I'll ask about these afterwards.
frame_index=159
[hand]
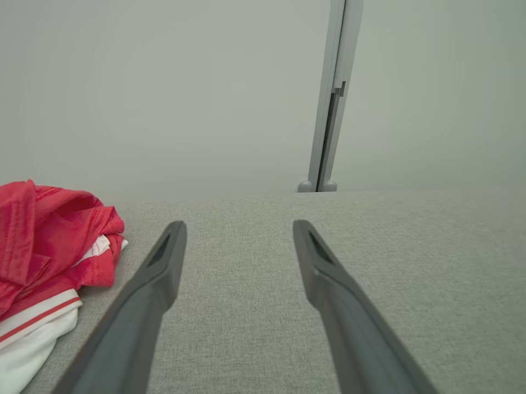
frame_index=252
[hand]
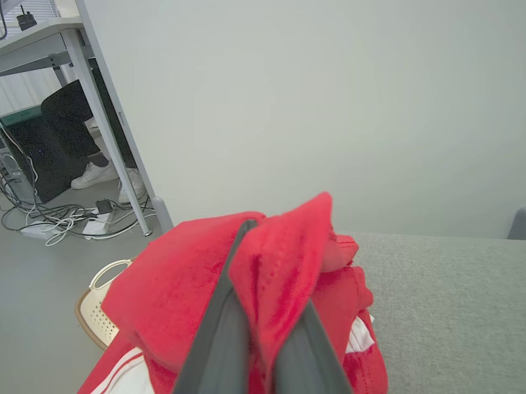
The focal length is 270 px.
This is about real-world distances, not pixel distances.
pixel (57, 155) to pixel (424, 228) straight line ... 204 centimetres
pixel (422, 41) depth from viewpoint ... 48 centimetres
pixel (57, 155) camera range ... 170 centimetres
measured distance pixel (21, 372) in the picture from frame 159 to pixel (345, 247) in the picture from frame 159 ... 31 centimetres
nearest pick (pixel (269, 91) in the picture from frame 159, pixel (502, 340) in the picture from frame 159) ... pixel (502, 340) in the picture from frame 159
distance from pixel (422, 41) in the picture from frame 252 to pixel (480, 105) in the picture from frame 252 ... 16 centimetres
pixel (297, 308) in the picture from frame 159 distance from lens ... 23 centimetres
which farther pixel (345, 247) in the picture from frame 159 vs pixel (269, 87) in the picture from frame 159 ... pixel (269, 87) in the picture from frame 159
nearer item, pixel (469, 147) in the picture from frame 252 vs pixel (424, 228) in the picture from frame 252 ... pixel (469, 147) in the picture from frame 252
